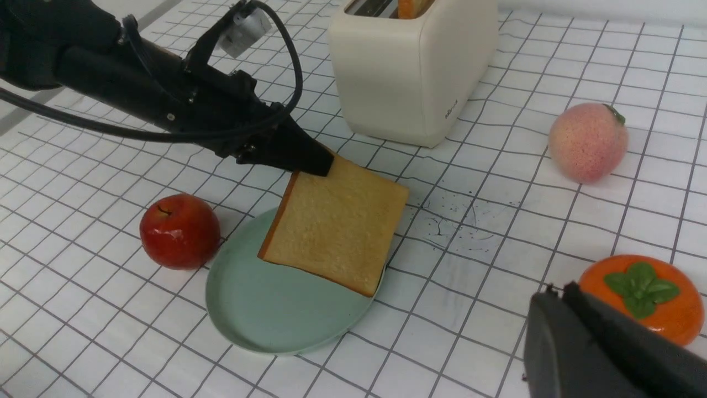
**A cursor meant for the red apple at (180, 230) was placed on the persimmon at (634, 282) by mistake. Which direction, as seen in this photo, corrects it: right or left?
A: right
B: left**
B

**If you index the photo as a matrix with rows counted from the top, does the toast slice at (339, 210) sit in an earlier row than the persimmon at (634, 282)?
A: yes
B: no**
A

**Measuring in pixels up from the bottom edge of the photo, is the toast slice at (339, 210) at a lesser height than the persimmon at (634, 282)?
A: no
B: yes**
A

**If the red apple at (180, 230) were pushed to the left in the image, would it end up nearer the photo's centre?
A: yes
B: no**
B

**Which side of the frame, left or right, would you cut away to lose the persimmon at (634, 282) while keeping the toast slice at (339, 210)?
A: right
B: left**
A

